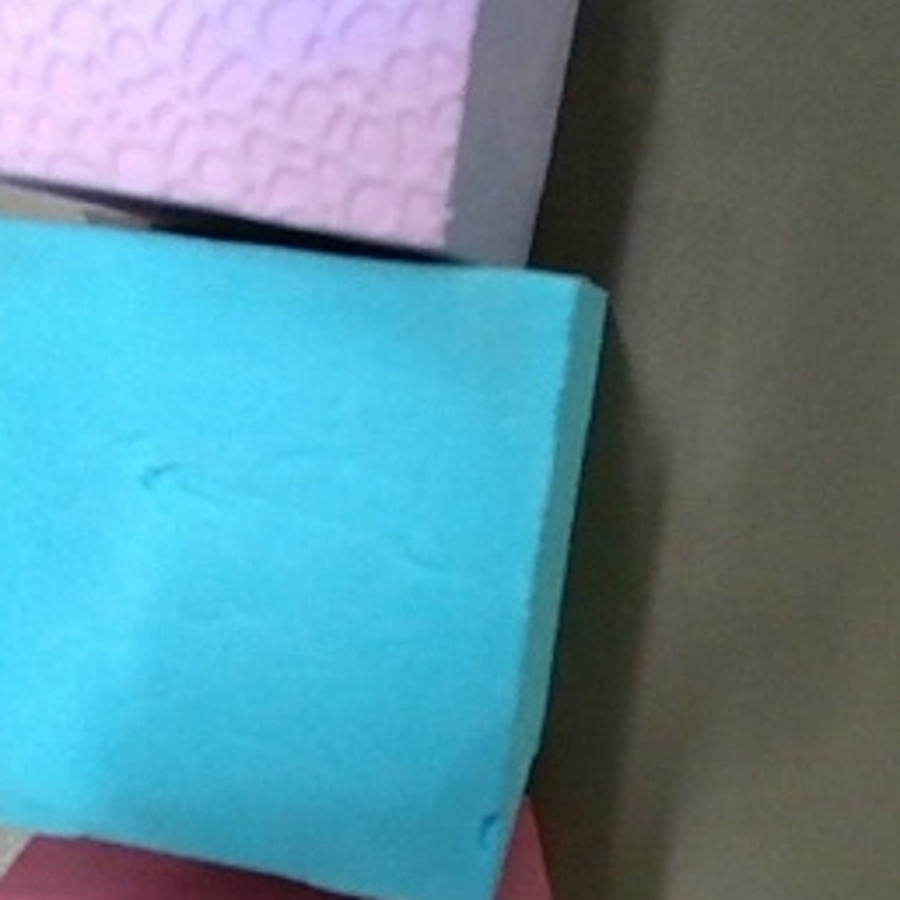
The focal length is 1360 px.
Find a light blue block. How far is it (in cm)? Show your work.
Location: (246, 492)
Opposite edges: (177, 851), (263, 248)
Span in pixels = √((263 - 177)² + (851 - 248)²) = 609 px
Real span ≈ 5.7 cm
Distance = focal length · real span / span in pixels = 1360 · 5.7 / 609 = 12.7 cm
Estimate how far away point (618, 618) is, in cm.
18.0
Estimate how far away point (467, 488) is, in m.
0.119
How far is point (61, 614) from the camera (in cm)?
12.9
